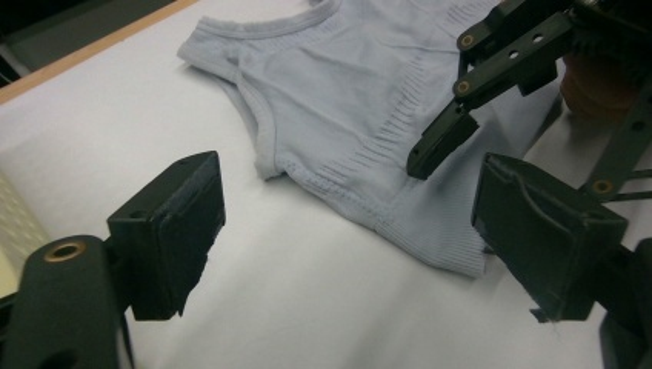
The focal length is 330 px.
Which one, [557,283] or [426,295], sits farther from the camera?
[426,295]

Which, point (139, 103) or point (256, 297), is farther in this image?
point (139, 103)

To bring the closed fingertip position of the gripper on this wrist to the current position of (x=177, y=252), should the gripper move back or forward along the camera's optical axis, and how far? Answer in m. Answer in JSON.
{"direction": "back", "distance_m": 0.037}

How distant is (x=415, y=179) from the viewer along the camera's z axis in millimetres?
191

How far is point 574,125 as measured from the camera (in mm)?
212

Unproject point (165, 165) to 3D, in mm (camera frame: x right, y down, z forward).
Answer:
(-115, -14, 238)

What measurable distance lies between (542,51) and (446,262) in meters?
0.099

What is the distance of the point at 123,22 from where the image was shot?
5.093 ft

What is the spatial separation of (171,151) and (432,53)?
0.217 meters

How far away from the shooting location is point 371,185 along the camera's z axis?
0.192 meters

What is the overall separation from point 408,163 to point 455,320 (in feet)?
0.249

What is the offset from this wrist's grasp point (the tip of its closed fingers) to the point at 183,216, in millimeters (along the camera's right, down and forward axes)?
(-43, 5, -33)

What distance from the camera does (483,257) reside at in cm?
15.7

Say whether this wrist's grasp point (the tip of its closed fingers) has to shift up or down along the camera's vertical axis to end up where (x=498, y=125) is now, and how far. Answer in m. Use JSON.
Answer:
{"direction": "up", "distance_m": 0.039}

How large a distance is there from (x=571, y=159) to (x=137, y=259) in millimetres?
225

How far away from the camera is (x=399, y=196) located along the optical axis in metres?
0.186

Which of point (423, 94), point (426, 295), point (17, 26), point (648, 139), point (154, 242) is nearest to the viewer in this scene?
point (154, 242)

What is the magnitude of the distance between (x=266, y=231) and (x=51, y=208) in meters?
0.156

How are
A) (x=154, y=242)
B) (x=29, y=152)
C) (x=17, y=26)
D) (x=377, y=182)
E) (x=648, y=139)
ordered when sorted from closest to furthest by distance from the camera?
1. (x=154, y=242)
2. (x=648, y=139)
3. (x=377, y=182)
4. (x=29, y=152)
5. (x=17, y=26)

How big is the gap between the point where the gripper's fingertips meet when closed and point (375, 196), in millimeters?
79

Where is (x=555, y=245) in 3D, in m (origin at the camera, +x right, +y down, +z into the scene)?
(0.051, 0.013, 0.074)

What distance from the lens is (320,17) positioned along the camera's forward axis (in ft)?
0.992

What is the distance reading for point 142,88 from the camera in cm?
31.3

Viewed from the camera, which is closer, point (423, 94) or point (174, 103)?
point (423, 94)

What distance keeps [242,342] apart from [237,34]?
25.4cm

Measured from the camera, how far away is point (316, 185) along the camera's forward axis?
0.198 meters

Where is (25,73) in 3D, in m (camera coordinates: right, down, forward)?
(-1.188, -0.442, 1.310)
